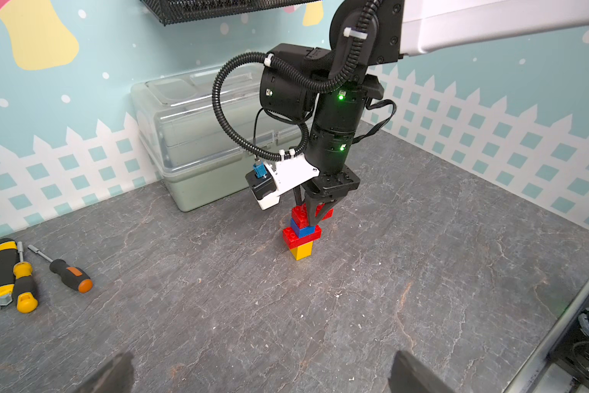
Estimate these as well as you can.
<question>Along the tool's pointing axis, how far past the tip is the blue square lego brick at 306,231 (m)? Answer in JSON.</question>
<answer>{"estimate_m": 0.321}</answer>
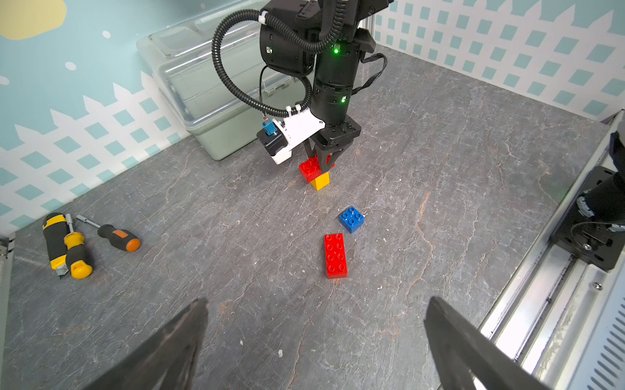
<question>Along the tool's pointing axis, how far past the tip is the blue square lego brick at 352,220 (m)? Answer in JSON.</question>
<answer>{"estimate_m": 0.251}</answer>
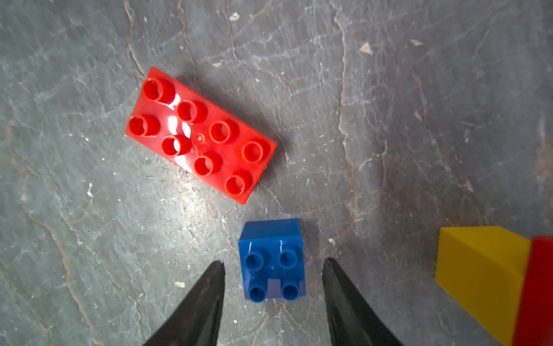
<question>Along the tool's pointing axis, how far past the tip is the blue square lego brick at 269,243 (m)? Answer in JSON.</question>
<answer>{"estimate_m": 0.007}</answer>
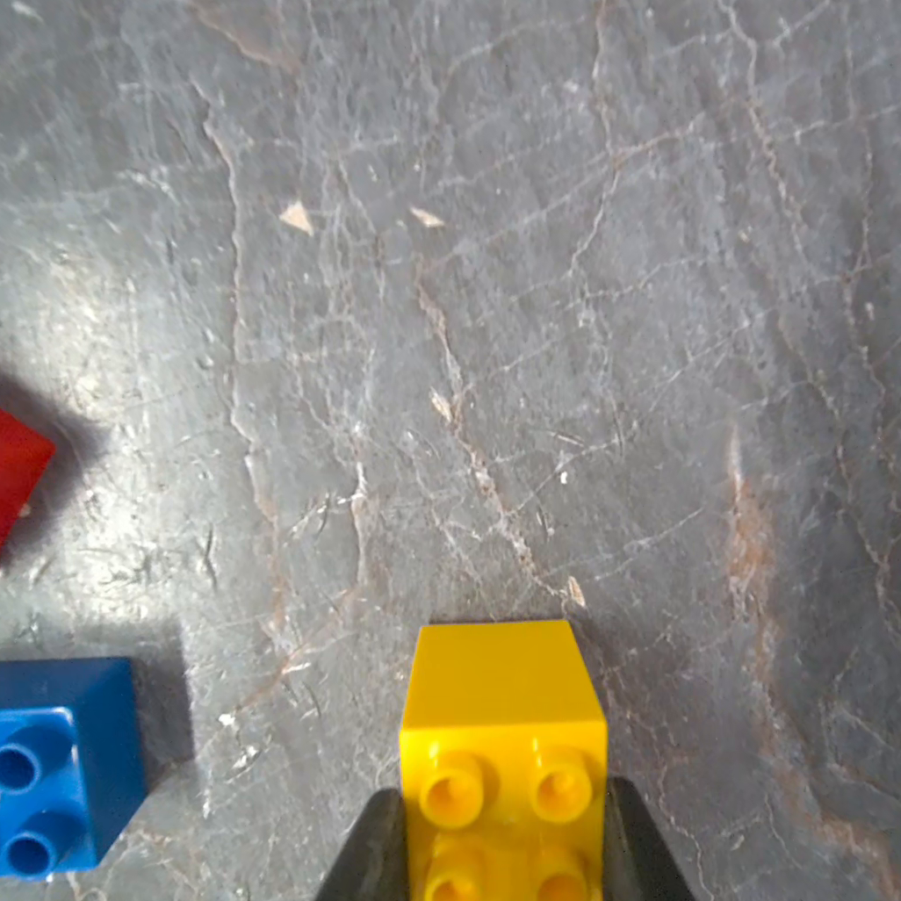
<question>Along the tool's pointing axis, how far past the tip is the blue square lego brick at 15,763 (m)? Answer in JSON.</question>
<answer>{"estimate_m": 0.011}</answer>
